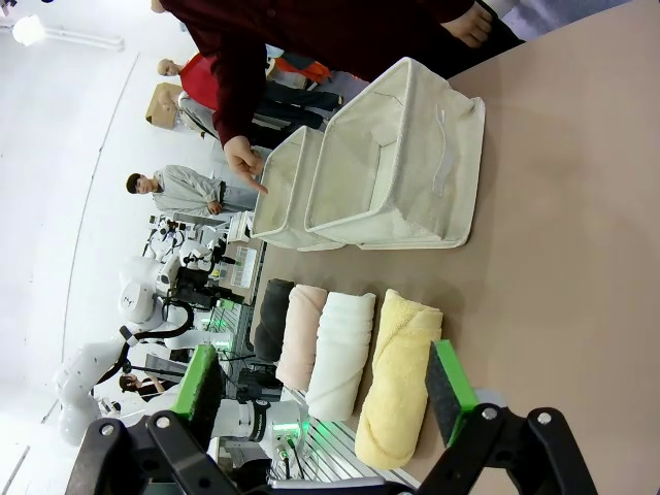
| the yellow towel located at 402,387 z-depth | 0.424m |
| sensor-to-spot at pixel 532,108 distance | 0.390m |
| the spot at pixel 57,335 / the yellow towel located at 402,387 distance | 5.644m |
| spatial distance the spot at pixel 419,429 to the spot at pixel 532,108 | 0.429m |
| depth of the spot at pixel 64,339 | 4.316m |
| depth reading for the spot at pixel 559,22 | 1.072m |
